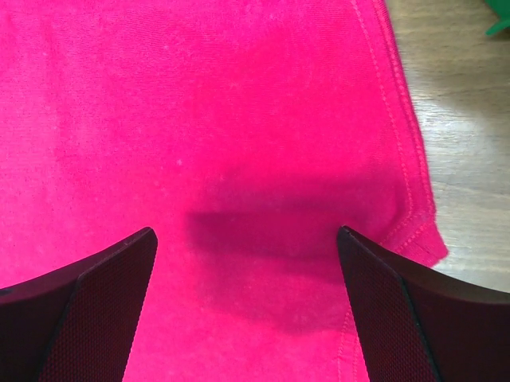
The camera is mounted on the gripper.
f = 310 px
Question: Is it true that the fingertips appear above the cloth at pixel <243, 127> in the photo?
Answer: no

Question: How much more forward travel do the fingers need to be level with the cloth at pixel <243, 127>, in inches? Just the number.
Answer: 1.6

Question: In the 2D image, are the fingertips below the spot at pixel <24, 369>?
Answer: no

